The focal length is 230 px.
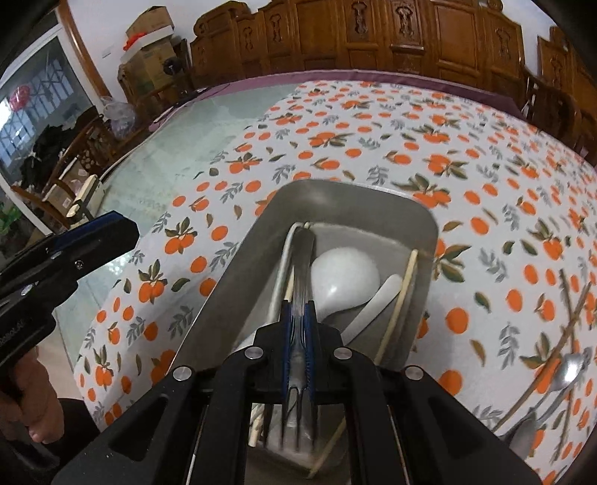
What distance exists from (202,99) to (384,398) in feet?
5.220

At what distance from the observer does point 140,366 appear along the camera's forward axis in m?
0.175

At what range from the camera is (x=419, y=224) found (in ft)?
0.485

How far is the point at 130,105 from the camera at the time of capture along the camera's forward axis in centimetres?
111.7

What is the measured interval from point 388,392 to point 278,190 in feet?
0.503

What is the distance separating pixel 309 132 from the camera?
12.62 inches

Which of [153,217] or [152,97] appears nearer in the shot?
[153,217]

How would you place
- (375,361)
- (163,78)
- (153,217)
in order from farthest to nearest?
(163,78), (153,217), (375,361)

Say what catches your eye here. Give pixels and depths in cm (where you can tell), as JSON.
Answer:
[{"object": "cloth", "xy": [373, 156], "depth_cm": 25.8}, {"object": "tray", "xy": [239, 268], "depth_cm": 15.8}, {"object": "spoon", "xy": [567, 368]}, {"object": "ladle", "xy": [345, 278], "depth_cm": 15.9}]

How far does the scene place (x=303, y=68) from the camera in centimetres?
96.7

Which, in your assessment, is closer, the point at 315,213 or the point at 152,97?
the point at 315,213

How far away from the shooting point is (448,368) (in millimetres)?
123

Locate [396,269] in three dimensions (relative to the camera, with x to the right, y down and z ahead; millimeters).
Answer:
(80, 15, 173)

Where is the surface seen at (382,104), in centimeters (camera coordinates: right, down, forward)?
(15.6, -27.0, 33.7)

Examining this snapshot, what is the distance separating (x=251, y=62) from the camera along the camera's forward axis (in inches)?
41.69

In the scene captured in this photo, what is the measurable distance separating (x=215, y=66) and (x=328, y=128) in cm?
155.2

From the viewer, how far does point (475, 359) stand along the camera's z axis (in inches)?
4.68

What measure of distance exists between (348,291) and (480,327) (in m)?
0.114
